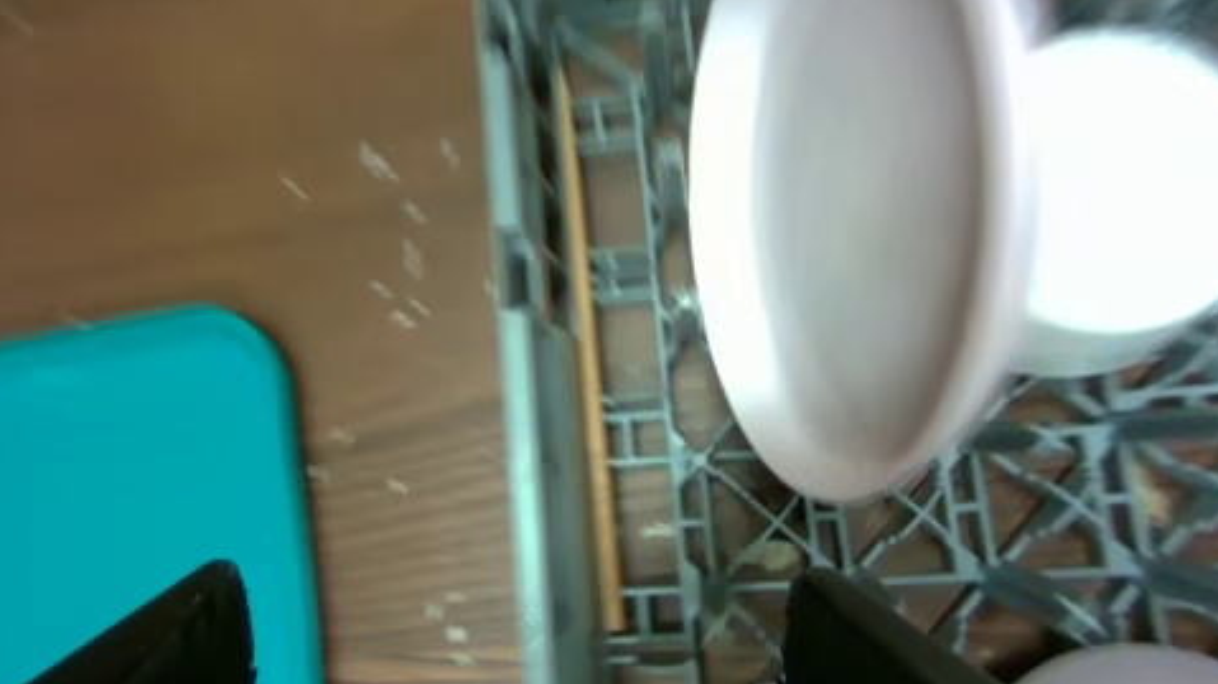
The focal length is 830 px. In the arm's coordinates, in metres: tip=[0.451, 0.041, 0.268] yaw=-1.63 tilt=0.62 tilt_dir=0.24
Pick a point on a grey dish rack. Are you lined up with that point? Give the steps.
Grey dish rack: at (1122, 522)
Where the gripper would land, going straight down: (643, 489)
Offset right in the picture ≈ 0.177 m
Offset up in the picture ≈ -0.008 m
Picture right, in the arm's axes = (cos(yaw), sin(yaw)) = (cos(-1.63), sin(-1.63)) = (-0.059, -0.998)
Picture up, in the arm's axes = (-sin(yaw), cos(yaw)) = (0.998, -0.059)
Move = offset right · picture right + offset up · picture up = 0.177 · (-0.059, -0.998) + (-0.008) · (0.998, -0.059) = (-0.018, -0.176) m
New position = tip + move = (0.451, 0.041) + (-0.018, -0.176) = (0.433, -0.135) m
Length of the move = √((-0.018)² + (-0.176)²) = 0.177 m
Lined up (within 0.02 m)? 0.177 ≥ 0.02, so no
